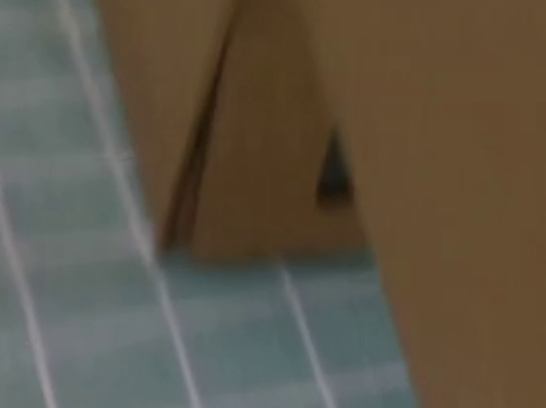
Looking through the camera, pixel <293, 0> is about 0.373m away.
Looking through the camera, pixel <59, 110> is about 0.505m away.
Looking through the camera, pixel <185, 14> is about 0.421m away.
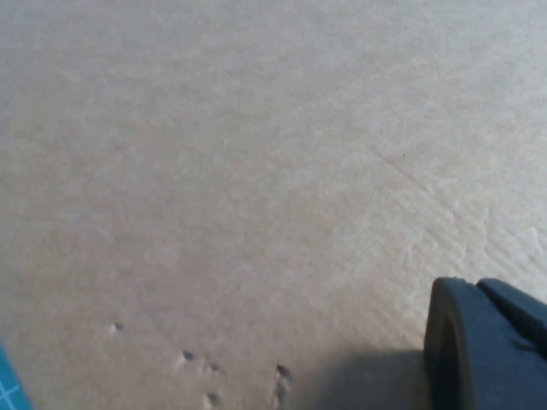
Looking through the camera, pixel <201, 383> is about 0.111m away.
Looking through the camera, pixel <29, 67> is about 0.177m away.
Looking through the camera, pixel <193, 254> is about 0.132m away.
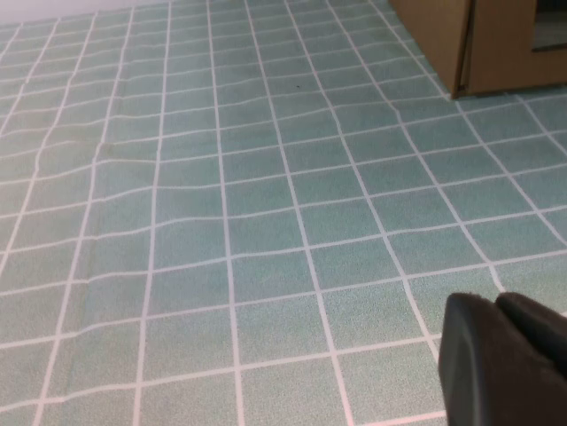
Looking through the camera, pixel <415, 75> is about 0.482m away.
Looking through the camera, pixel <391, 113> is about 0.437m away.
Looking through the camera, pixel <139, 203> is about 0.377m away.
